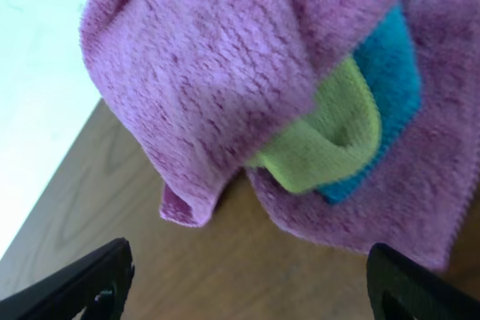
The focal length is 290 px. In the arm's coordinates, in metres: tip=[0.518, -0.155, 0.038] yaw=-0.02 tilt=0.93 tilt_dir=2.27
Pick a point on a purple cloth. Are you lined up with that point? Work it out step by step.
Purple cloth: at (208, 67)
Spot straight below the gripper: (315, 254)
Gap right in the picture ≈ 0.005 m, ignoring height (the point only appears left of the landing spot because of the viewpoint)
Gap up in the picture ≈ 0.060 m
Picture right, in the arm's axes = (cos(yaw), sin(yaw)) = (cos(-0.02), sin(-0.02)) = (1.000, -0.020)
Picture up, in the arm's axes = (-sin(yaw), cos(yaw)) = (0.020, 1.000)
Move = gap right · picture right + gap up · picture up = 0.005 · (1.000, -0.020) + 0.060 · (0.020, 1.000) = (0.006, 0.060) m
Goal = tip + move = (0.518, -0.155) + (0.006, 0.060) = (0.524, -0.095) m
Length of the move = √(0.006² + 0.060²) = 0.060 m
Lined up (within 0.02 m)? 0.060 ≥ 0.02, so no
